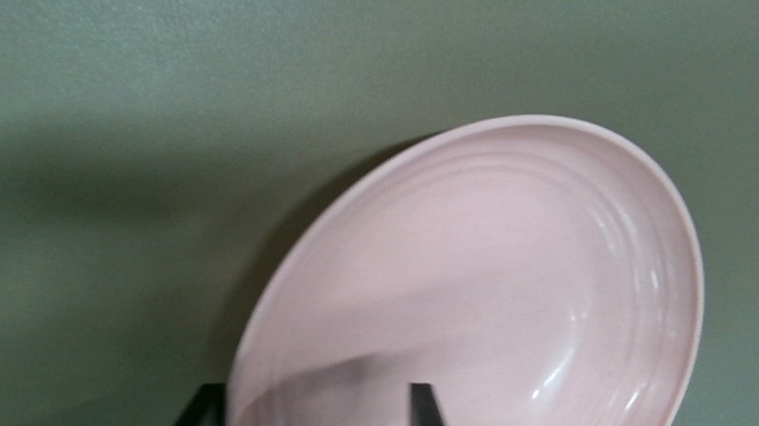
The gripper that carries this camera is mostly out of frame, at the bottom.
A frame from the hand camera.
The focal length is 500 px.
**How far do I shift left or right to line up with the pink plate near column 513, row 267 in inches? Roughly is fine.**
3 in to the right

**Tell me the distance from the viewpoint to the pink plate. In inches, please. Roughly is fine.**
around 7 in

